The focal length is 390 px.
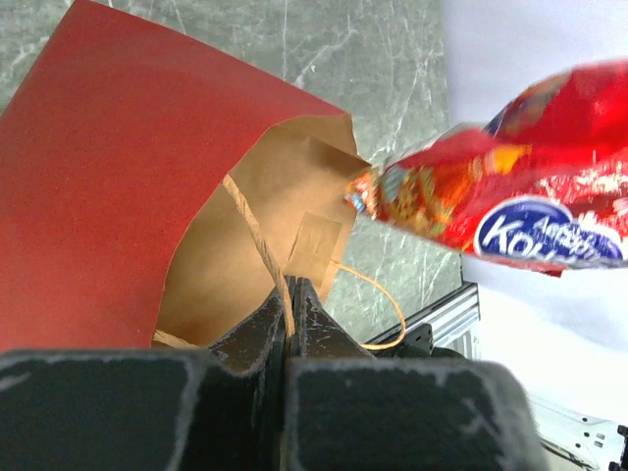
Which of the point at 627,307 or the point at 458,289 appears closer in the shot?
the point at 627,307

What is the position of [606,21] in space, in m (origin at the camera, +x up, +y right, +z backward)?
(0.334, 0.452, -0.587)

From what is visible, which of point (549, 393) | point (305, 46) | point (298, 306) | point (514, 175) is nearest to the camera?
point (298, 306)

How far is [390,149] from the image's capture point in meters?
0.669

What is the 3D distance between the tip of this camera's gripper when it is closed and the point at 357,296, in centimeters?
50.7

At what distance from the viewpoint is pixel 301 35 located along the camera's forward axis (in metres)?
0.538

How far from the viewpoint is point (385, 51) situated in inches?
25.38

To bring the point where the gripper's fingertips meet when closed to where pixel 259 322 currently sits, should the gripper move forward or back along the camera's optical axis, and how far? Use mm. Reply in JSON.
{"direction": "back", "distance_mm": 51}

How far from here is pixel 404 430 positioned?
0.031 m

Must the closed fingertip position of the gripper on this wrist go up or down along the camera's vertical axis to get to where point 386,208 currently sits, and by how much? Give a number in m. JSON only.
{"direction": "up", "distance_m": 0.042}

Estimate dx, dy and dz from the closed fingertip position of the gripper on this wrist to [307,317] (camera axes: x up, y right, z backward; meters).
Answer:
(-0.002, -0.003, 0.046)

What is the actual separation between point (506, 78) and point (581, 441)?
60.5 centimetres

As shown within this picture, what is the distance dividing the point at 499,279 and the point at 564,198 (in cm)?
67.0

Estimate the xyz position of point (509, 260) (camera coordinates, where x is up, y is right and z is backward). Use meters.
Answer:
(-0.015, 0.136, -0.263)

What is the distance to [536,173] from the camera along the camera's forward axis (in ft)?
0.738

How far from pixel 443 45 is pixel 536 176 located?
634 millimetres

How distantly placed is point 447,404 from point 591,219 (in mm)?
252

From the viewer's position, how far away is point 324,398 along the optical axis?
32mm

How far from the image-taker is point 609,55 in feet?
1.948

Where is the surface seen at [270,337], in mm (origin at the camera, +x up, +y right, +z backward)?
(-23, -10, -89)

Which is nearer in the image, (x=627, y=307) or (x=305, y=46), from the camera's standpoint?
(x=305, y=46)

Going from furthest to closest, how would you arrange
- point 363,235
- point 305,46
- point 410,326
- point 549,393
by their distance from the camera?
point 549,393, point 410,326, point 363,235, point 305,46

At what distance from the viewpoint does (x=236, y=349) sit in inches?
3.18

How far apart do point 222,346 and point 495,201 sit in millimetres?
214

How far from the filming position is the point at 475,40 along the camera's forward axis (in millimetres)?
741

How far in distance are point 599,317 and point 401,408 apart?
2.821ft
